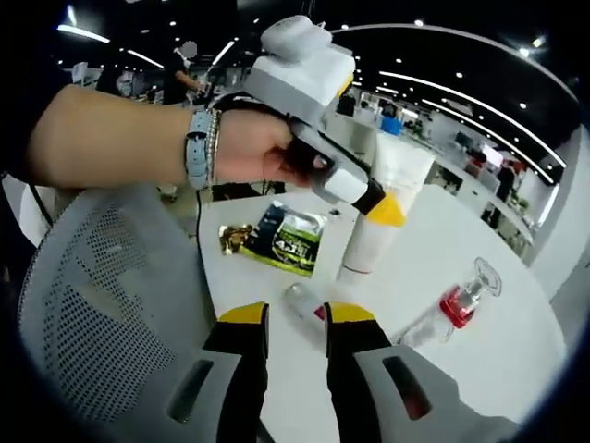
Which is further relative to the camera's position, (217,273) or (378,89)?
(378,89)

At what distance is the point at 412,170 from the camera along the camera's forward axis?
0.477 feet

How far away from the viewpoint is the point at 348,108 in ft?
10.03

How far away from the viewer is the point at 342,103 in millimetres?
3079

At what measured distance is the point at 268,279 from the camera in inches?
10.44

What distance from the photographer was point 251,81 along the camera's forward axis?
0.11 metres

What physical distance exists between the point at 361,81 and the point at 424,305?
5.75 meters

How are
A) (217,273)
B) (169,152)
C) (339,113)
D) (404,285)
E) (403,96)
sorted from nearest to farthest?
(169,152) < (217,273) < (404,285) < (339,113) < (403,96)

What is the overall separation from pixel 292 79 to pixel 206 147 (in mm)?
77

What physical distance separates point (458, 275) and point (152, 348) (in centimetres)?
55.0

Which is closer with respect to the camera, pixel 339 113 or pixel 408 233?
pixel 408 233

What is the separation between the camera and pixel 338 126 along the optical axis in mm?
3224

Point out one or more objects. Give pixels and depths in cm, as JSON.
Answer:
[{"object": "tube", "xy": [378, 231], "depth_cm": 17.8}, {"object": "vial", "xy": [302, 301], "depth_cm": 21.9}, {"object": "packets", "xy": [288, 239], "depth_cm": 33.5}]

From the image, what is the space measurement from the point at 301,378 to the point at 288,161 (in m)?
0.22

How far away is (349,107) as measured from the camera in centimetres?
304.1

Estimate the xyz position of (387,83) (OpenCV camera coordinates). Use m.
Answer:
(2.485, -3.685, 3.827)

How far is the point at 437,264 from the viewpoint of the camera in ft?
1.14

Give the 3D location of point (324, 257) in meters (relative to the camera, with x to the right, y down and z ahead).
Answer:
(0.048, 0.060, 0.318)
